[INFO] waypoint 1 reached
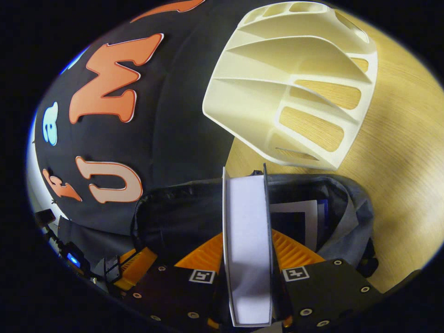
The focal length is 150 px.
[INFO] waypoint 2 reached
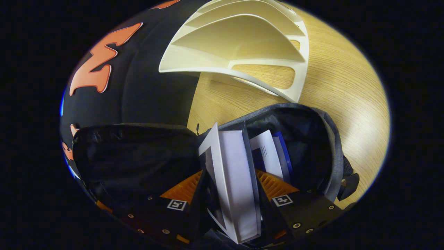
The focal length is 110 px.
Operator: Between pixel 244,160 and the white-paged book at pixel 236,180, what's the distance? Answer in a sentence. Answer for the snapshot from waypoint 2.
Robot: I get 23 millimetres.
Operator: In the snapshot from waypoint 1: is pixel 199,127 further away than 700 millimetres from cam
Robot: no
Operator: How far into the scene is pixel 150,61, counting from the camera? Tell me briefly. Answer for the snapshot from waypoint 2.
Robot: Roughly 314 millimetres.
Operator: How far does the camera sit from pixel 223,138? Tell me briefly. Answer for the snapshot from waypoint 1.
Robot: Maybe 578 millimetres.
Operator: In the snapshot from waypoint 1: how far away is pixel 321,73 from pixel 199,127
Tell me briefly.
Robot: ~425 millimetres
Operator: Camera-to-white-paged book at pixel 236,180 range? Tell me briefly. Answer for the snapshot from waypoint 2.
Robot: Maybe 86 millimetres.
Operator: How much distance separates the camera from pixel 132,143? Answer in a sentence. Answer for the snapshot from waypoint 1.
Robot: I'd estimate 443 millimetres.
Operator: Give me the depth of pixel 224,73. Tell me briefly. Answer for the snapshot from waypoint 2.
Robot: Roughly 73 millimetres.
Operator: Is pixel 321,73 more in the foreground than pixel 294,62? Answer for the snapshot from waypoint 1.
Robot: yes
